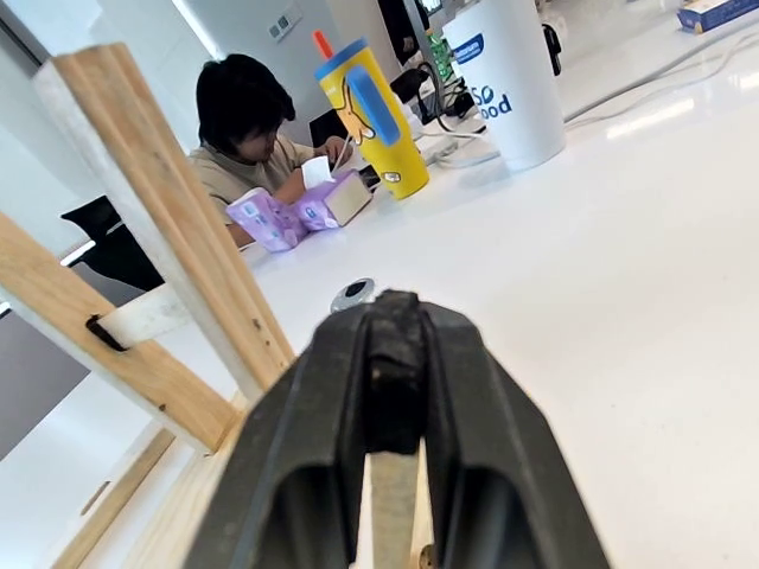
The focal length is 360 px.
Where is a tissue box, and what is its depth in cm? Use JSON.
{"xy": [330, 204], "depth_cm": 61.2}
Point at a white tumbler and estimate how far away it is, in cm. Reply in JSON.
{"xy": [496, 38], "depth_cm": 33.0}
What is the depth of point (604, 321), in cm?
20.6
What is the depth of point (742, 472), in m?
0.13
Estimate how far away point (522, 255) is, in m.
0.29
